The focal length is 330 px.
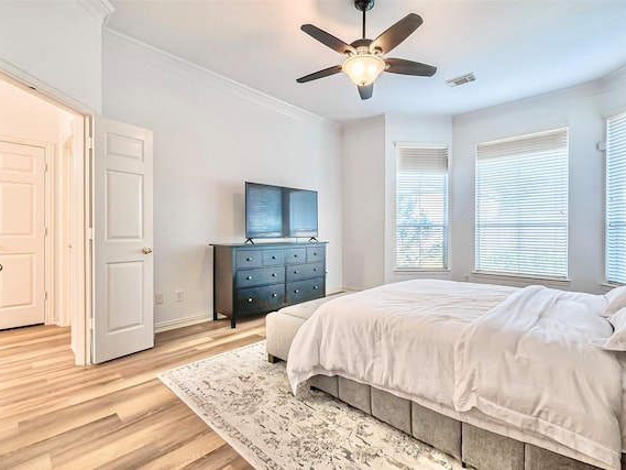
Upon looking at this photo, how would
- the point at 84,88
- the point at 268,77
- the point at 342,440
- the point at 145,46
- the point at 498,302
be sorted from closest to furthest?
the point at 342,440, the point at 498,302, the point at 84,88, the point at 145,46, the point at 268,77

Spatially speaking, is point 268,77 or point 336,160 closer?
point 268,77

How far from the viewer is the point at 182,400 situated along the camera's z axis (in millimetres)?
2103

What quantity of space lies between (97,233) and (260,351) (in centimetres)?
167

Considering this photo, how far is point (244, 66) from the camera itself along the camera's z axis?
3584 millimetres

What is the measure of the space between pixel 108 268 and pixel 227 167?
1849 millimetres

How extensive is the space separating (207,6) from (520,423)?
3.33 meters

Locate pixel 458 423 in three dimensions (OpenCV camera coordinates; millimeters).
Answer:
(681, 882, 1533)

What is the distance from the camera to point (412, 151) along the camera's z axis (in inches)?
202

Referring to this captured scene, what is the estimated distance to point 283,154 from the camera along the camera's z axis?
186 inches

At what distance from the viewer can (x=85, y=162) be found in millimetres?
2658

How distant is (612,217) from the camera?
3.77 meters

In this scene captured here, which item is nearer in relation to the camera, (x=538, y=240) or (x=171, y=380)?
(x=171, y=380)

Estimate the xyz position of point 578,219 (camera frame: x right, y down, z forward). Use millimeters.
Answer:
(3267, -190, 4037)

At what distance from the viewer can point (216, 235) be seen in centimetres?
393

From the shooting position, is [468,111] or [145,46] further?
[468,111]

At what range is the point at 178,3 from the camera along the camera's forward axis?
8.48 feet

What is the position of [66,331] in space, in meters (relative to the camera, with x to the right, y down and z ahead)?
(-2.67, 1.05, 3.52)

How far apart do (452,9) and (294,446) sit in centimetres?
330

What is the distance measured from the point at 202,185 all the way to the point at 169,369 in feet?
6.74

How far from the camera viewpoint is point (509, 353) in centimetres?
141

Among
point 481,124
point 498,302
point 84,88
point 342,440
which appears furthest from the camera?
point 481,124

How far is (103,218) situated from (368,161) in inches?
153
